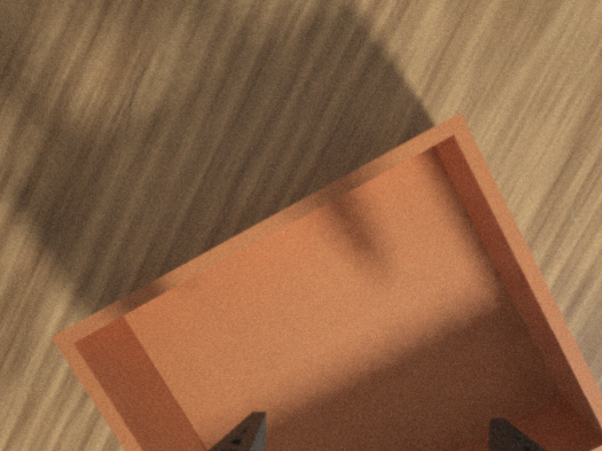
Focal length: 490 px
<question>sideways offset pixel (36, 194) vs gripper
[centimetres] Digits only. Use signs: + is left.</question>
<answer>11.3</answer>
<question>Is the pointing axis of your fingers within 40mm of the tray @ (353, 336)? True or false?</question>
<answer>True.</answer>
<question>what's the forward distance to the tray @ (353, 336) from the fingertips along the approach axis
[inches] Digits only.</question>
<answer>1.3</answer>
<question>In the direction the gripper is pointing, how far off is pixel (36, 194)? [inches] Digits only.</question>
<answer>1.4</answer>
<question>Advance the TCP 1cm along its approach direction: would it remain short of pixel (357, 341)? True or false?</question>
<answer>True.</answer>
